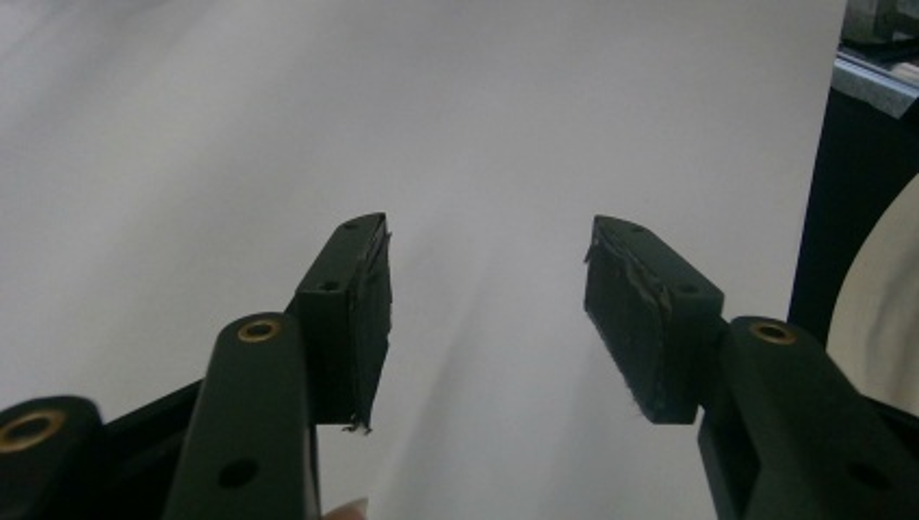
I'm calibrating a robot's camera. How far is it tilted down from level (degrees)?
68°.
